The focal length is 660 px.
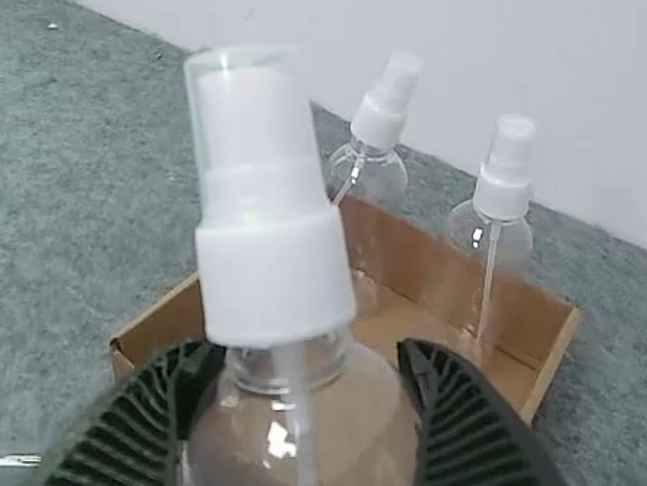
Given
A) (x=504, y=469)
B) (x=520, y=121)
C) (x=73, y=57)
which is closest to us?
(x=504, y=469)

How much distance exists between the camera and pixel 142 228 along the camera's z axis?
0.398 meters

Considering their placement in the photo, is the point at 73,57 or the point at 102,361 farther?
the point at 73,57

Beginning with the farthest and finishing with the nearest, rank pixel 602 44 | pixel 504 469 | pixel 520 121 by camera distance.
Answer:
pixel 602 44 > pixel 520 121 > pixel 504 469

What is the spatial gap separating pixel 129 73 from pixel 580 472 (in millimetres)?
422

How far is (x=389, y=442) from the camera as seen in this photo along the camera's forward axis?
0.112 meters

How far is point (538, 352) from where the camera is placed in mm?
338

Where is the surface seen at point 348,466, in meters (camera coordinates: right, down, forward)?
(0.004, 0.036, 0.109)

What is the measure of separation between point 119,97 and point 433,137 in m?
0.238

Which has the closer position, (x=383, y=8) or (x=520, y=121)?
(x=520, y=121)

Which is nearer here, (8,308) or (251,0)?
(8,308)

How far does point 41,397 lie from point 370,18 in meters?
0.317

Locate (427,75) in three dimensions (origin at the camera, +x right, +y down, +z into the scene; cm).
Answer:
(7.3, -11.8, 45.5)

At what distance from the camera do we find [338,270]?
108mm

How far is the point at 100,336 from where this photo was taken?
13.32 inches

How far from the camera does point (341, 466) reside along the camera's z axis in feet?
0.356

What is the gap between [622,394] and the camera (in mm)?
342

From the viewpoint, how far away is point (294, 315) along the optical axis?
10.4 cm

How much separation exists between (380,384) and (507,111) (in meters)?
0.359

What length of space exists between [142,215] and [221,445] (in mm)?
315

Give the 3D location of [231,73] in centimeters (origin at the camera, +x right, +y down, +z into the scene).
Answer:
(-1.4, -2.6, 9.8)

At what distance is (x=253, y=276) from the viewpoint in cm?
10.2

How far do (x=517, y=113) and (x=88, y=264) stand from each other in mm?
286
